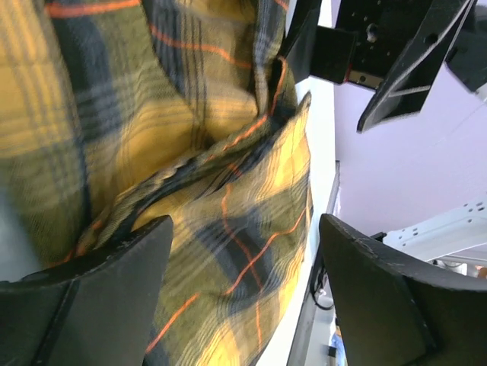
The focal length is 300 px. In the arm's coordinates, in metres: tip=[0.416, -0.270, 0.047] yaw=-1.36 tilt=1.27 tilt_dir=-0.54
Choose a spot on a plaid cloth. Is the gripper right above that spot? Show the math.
Plaid cloth: at (221, 229)
Spot straight below the gripper: (202, 211)
Offset right in the picture: about 0.021 m
Offset up in the picture: about -0.015 m
Picture right, in the arm's axes = (cos(yaw), sin(yaw)) = (cos(-1.36), sin(-1.36)) = (0.209, -0.978)
Picture up, in the arm's axes = (-sin(yaw), cos(yaw)) = (0.978, 0.209)
Move = offset right * picture right + offset up * picture up = 0.021 * (0.209, -0.978) + (-0.015) * (0.978, 0.209) = (-0.010, -0.024) m
Goal = tip + move = (0.416, -0.270) + (-0.010, -0.024) = (0.406, -0.294) m
Length of the move = sqrt((-0.010)^2 + (-0.024)^2) = 0.026 m
Lined up (within 0.02 m)? 0.026 >= 0.02, so no
